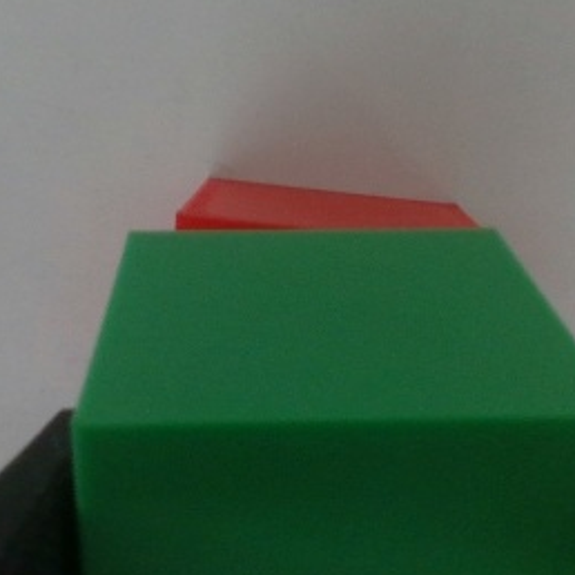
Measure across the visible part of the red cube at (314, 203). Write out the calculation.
Physical size: about 5.3 cm
Edges: (186, 203), (455, 203)
Apparent size = 455 - 186 = 269 px
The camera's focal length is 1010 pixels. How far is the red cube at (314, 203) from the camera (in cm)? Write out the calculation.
Depth = focal length * physical size / apparent size = 1010 * 5.3 / 269 = 19.9 cm
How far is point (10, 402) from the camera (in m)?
0.21
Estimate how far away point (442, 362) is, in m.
0.11
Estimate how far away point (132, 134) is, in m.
0.20
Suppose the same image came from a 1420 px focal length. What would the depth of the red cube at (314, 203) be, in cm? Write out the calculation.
Depth = focal length * physical size / apparent size = 1420 * 5.3 / 269 = 28.0 cm
